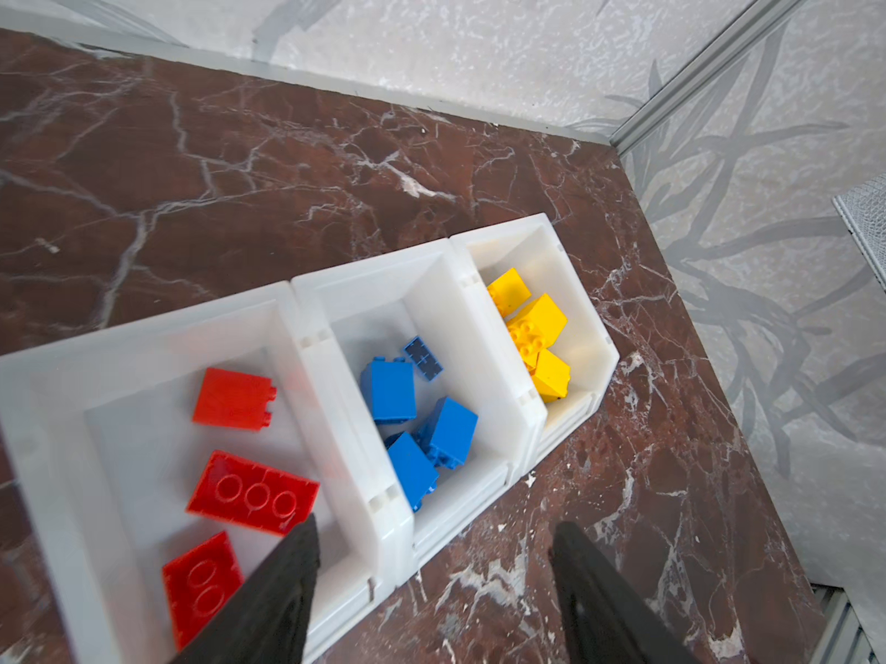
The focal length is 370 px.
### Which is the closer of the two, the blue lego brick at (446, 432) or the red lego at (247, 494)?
The red lego

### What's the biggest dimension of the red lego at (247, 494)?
About 6.3 cm

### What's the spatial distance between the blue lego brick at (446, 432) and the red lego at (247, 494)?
About 13.3 cm

